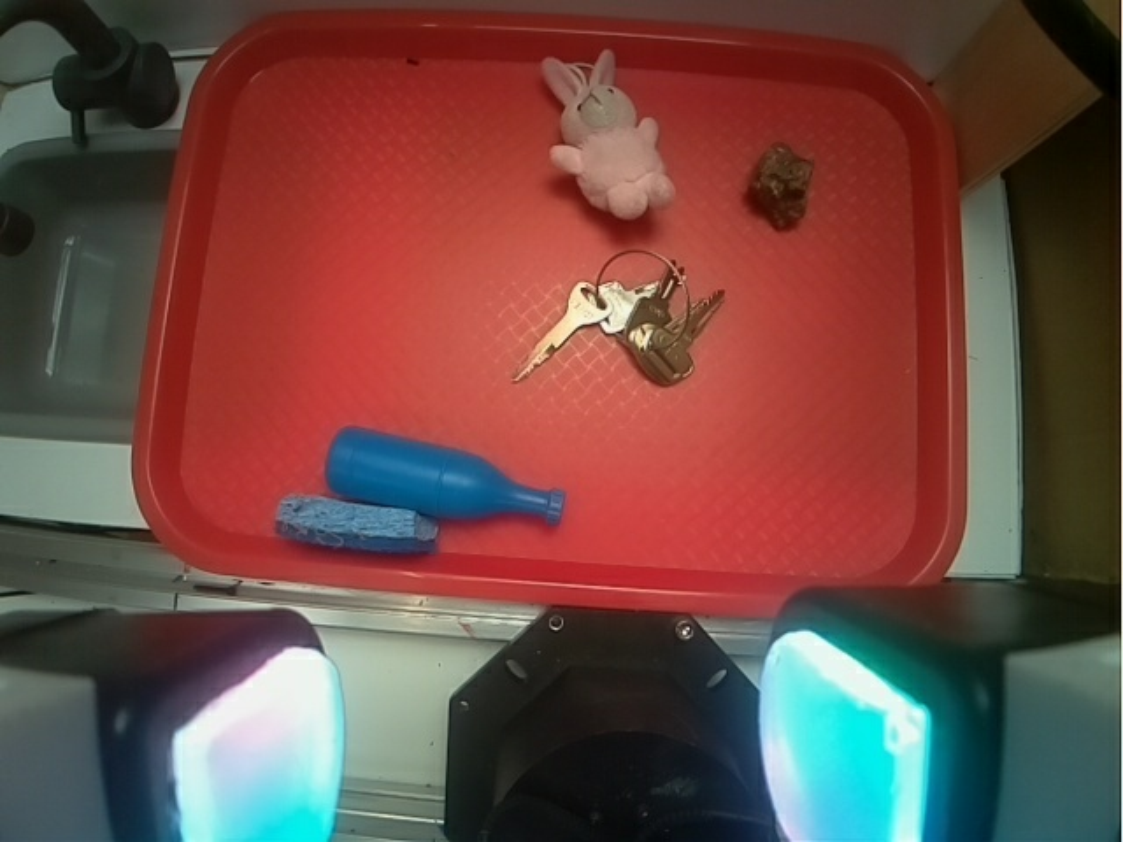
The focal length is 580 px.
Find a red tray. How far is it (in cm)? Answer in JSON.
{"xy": [351, 265], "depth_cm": 31.2}
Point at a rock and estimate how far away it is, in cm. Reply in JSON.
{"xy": [779, 185], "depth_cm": 29.7}
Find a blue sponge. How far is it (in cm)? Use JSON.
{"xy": [355, 521], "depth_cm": 27.4}
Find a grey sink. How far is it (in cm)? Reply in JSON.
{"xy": [62, 299], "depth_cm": 32.4}
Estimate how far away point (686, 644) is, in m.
0.265
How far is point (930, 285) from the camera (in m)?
0.296
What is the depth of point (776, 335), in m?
0.302
